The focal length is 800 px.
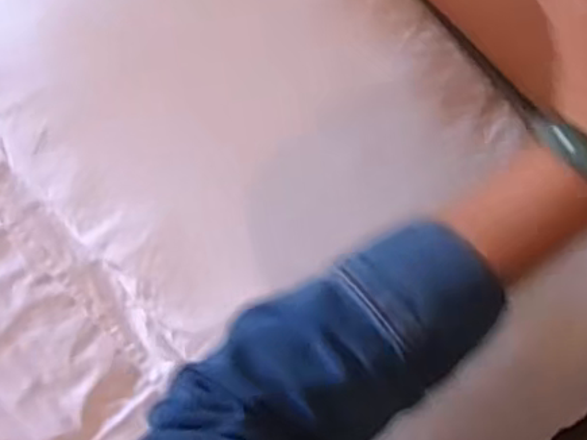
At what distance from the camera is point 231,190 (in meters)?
0.69

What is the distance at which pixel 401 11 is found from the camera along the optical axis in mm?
703

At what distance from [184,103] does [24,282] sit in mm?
258

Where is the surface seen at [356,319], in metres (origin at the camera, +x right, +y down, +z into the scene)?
(0.030, 0.045, 0.372)

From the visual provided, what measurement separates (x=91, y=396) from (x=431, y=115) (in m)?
0.42

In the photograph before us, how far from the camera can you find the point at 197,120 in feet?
2.22

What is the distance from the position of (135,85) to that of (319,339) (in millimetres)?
385

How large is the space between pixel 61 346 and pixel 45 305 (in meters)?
0.04

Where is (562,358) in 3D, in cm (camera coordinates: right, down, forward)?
(23.7, 12.1, 69.3)

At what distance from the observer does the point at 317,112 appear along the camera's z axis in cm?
68.2

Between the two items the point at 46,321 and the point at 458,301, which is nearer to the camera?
the point at 458,301

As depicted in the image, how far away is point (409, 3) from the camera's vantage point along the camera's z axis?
0.71m

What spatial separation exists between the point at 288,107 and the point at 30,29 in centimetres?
24.1

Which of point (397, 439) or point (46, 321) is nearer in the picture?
point (397, 439)

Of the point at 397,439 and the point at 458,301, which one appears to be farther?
the point at 397,439

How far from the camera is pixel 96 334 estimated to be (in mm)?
782

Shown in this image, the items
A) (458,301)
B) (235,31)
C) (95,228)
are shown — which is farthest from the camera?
(95,228)

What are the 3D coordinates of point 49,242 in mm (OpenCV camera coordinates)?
(-233, 20, 788)

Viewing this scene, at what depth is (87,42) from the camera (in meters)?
0.69

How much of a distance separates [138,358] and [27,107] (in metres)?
0.26

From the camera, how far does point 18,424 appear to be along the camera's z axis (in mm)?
784

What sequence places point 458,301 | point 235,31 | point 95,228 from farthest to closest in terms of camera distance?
1. point 95,228
2. point 235,31
3. point 458,301

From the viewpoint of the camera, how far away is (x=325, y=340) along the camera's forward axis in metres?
0.37
